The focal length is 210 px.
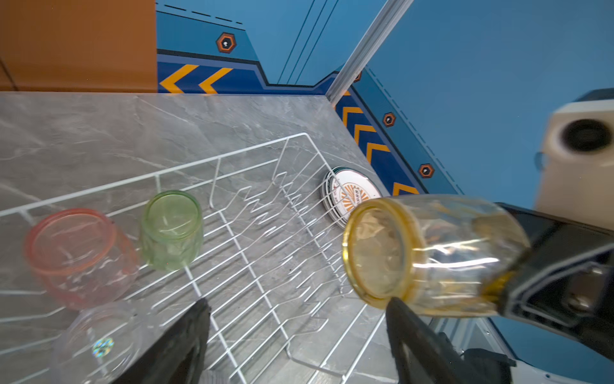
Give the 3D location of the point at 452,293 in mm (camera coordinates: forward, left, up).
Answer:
(130, -93, -59)

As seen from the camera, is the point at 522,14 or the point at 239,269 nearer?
the point at 239,269

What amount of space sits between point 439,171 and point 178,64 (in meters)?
0.73

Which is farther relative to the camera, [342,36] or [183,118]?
[342,36]

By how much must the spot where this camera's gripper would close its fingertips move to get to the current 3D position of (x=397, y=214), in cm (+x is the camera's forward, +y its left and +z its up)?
(4.1, -6.2, 3.5)

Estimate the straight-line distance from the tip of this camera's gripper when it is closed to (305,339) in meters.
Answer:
0.34

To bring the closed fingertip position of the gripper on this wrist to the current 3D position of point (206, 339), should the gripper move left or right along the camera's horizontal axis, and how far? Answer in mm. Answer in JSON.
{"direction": "left", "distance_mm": 38}

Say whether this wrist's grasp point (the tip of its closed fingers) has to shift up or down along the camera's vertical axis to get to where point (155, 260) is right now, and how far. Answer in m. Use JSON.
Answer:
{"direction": "down", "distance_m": 0.034}

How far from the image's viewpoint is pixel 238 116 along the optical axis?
1.773ft

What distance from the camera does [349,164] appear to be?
2.218 feet

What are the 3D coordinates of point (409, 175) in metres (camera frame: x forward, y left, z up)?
(0.715, -0.365, 0.039)

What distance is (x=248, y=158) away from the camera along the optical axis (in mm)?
496

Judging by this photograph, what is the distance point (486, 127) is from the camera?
55.0cm

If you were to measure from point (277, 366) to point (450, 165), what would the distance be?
64.2cm

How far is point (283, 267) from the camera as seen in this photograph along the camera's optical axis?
41.4 cm

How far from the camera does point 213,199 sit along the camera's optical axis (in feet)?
1.34

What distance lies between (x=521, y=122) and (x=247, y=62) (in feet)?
2.21

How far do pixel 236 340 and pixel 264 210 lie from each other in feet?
0.71

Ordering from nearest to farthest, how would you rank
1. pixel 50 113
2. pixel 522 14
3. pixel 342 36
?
1. pixel 50 113
2. pixel 522 14
3. pixel 342 36

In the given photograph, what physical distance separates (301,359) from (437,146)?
0.63 meters

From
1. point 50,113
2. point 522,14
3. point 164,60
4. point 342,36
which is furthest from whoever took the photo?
point 342,36

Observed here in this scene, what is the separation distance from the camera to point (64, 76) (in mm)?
372

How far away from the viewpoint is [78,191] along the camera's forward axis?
1.033 ft

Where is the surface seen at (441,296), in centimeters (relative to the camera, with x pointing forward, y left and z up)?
(13.0, -8.6, -6.1)

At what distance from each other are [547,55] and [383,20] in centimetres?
39.1

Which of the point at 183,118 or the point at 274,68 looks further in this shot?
the point at 274,68

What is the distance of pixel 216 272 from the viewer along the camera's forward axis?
0.35 meters
